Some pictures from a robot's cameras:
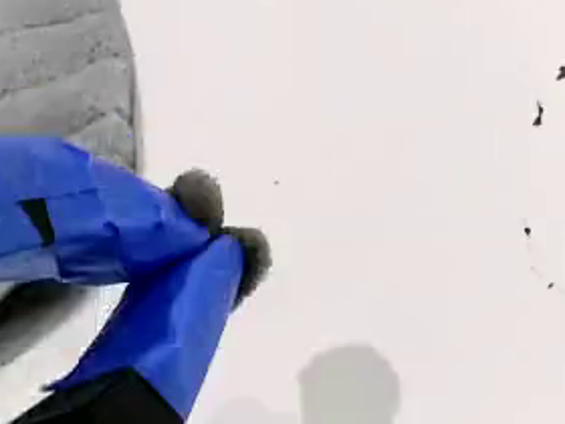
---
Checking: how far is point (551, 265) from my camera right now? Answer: 143 mm
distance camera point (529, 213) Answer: 148 mm
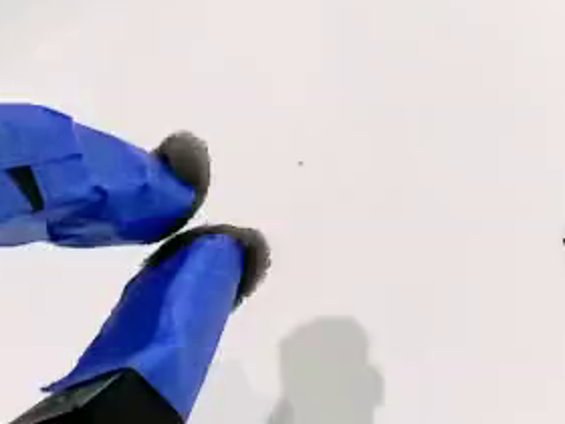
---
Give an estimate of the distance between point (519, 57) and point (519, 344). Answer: 47 mm
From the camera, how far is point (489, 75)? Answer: 153 mm
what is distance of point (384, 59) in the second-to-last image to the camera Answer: 181 mm
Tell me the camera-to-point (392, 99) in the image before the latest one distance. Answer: 177 mm
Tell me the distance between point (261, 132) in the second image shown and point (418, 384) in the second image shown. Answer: 63 mm
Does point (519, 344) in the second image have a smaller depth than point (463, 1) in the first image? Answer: yes
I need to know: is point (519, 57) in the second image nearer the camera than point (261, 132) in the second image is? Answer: yes
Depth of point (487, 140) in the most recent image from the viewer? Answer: 150 mm
